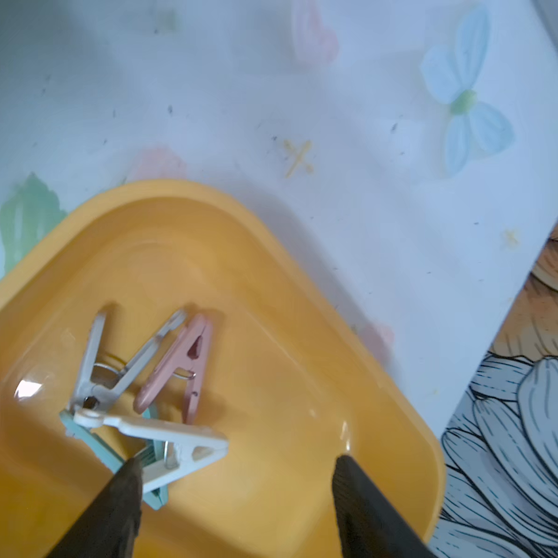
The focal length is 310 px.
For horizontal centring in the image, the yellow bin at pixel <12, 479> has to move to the right.
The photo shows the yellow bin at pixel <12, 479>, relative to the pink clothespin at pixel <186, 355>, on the left.
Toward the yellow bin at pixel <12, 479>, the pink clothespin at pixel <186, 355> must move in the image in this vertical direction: down.
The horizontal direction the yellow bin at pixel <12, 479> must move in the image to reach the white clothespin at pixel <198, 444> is right.
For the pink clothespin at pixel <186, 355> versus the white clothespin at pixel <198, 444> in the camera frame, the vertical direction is up.
